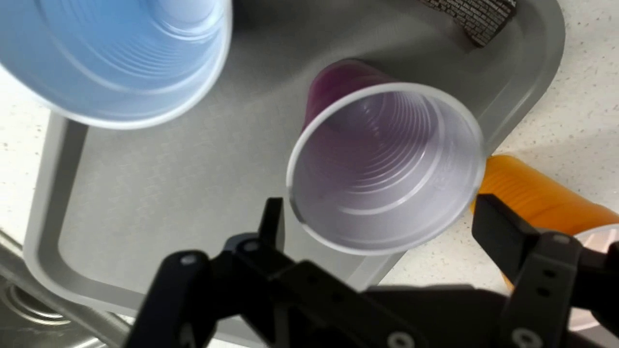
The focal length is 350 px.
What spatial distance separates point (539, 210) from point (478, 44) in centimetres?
11.5

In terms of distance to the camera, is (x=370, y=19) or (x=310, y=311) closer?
(x=310, y=311)

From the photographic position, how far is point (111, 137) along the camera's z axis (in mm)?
271

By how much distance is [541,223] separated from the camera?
221 millimetres

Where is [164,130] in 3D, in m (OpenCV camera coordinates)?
(-0.114, -0.030, 0.270)

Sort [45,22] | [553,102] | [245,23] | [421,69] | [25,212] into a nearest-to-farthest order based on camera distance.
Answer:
[45,22]
[245,23]
[421,69]
[553,102]
[25,212]

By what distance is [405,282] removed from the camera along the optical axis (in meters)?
0.379

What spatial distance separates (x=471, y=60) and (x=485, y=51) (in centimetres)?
1.1

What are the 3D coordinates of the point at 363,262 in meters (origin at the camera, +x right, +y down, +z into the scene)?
(0.051, 0.093, 0.354)

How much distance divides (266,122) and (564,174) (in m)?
0.270

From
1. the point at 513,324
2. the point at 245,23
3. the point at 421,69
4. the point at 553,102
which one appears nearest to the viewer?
the point at 513,324

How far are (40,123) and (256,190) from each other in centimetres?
16.8

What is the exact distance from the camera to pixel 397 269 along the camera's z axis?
36.9cm

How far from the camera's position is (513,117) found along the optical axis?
267 millimetres

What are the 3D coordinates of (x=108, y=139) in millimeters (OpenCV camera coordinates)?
(-157, -23, 271)

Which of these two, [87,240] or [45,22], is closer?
[45,22]

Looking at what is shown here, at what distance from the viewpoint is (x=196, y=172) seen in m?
0.290

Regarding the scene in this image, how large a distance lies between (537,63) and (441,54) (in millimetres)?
69

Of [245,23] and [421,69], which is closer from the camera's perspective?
[245,23]

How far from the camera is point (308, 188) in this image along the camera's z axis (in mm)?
188

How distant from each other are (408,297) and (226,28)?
104mm

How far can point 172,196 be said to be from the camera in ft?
0.988

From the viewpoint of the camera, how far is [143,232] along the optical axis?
318mm
